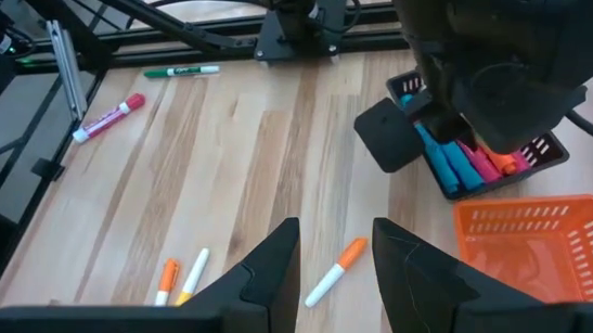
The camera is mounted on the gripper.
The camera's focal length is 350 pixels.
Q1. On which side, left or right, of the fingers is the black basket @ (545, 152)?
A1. Right

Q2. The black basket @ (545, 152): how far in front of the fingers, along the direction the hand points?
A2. 21.4 centimetres

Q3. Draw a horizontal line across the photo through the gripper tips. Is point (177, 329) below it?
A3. Yes

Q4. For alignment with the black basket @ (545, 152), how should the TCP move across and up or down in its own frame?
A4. 21.6 centimetres to the right, then 4.5 centimetres down

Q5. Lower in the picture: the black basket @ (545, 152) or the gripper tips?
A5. The gripper tips

